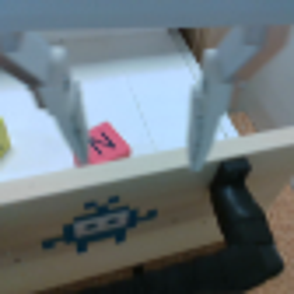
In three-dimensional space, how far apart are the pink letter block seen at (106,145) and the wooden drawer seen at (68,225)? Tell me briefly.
Just about 6.9 centimetres.
